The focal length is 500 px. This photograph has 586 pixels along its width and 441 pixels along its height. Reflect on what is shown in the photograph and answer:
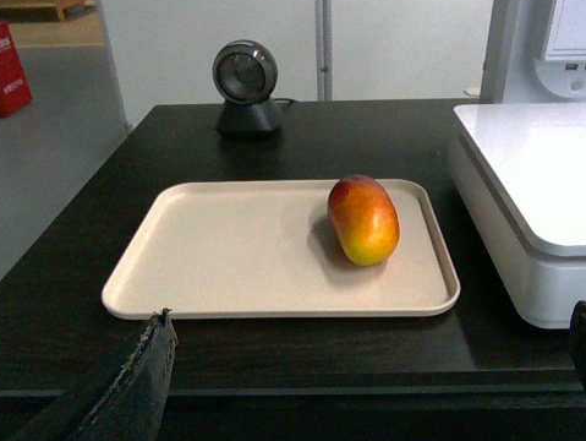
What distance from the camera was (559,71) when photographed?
58.6 centimetres

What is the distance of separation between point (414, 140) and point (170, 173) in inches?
13.26

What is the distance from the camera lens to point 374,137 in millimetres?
711

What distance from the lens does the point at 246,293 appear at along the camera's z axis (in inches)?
17.15

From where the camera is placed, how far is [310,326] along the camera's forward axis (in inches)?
15.77

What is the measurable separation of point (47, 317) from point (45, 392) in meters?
0.069

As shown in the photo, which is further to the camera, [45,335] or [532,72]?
[532,72]

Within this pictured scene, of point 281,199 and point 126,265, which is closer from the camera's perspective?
point 126,265

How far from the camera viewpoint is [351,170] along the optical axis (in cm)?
62.3

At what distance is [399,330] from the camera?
0.389 metres

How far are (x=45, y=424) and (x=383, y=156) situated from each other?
24.13 inches

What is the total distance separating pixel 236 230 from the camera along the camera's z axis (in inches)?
20.36

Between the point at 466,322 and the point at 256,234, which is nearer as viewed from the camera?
the point at 466,322

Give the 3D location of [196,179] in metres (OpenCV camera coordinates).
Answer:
(-0.120, -0.052, 0.630)

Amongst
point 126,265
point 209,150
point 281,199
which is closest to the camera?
point 126,265

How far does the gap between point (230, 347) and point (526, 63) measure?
0.497 metres

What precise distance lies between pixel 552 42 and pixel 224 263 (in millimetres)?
447

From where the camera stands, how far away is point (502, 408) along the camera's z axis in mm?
360

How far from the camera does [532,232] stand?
1.108ft

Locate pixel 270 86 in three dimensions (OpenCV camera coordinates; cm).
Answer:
(-3.1, -19.3, 71.0)

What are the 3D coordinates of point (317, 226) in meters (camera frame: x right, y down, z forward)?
(0.026, 0.006, 0.514)

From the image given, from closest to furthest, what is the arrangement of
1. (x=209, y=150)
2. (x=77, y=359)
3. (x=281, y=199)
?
(x=77, y=359)
(x=281, y=199)
(x=209, y=150)

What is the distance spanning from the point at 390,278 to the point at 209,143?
38.9 centimetres
